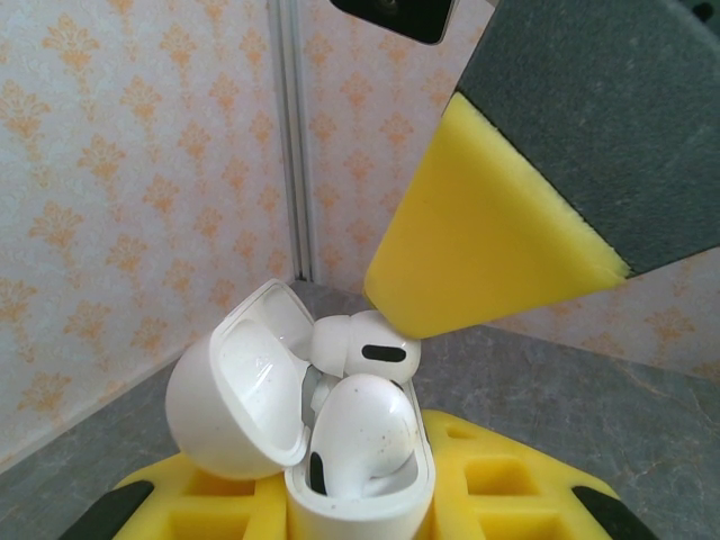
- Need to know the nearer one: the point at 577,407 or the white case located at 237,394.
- It's the white case located at 237,394.
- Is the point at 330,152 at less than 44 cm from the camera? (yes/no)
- No.
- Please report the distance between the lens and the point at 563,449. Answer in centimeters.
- Roughly 46.6 cm from the viewpoint.
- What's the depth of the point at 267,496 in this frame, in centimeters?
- 6.3 cm from the camera.
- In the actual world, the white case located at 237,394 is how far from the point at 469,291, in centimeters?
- Estimated: 4.1 cm.
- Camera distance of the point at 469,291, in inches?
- 2.9 in, roughly.
